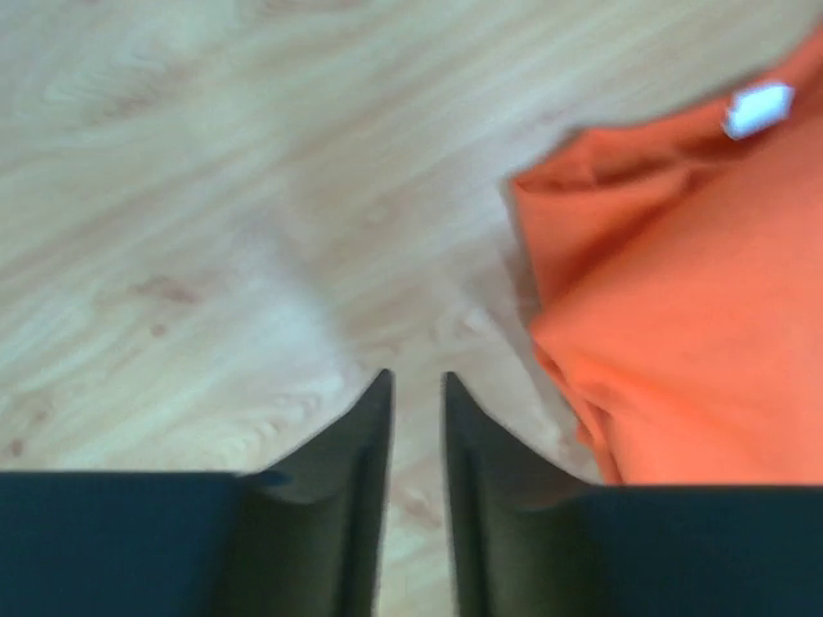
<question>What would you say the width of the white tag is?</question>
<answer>19 mm</answer>
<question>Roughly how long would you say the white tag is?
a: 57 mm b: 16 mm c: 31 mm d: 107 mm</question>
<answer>c</answer>
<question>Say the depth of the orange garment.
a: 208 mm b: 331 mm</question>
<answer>a</answer>
